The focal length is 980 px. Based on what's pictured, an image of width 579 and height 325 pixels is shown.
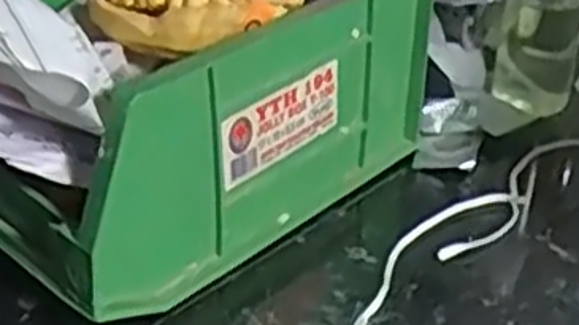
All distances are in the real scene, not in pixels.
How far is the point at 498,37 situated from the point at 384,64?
82mm

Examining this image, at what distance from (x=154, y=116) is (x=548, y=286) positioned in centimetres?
15.1

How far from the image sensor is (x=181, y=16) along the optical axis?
1.047 feet

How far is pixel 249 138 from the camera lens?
1.094ft

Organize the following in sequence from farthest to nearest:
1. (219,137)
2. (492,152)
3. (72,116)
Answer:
(492,152) > (219,137) > (72,116)

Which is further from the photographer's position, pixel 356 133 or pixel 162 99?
pixel 356 133

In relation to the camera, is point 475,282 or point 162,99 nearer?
point 162,99

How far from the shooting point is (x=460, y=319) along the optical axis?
32.9cm

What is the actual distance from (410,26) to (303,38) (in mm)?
59

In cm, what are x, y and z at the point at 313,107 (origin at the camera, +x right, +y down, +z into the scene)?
(0.9, -2.0, 35.1)

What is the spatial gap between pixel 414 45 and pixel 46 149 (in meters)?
0.152

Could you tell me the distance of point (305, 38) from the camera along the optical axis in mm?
334

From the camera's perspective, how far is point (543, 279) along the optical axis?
344 millimetres

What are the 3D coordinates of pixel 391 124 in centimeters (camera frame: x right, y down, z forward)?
(4.1, -1.5, 39.2)

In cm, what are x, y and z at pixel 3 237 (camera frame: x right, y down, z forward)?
(-9.9, 2.6, 34.0)

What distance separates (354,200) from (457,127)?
0.054 m

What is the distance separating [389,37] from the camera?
0.368 meters

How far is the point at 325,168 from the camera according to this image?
0.370 meters

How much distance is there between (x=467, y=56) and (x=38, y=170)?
0.215 metres

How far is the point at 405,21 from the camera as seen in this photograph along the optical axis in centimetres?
37.0

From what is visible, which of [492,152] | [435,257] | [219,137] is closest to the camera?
[219,137]

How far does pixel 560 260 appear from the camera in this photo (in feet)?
1.158

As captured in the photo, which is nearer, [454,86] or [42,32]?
[42,32]
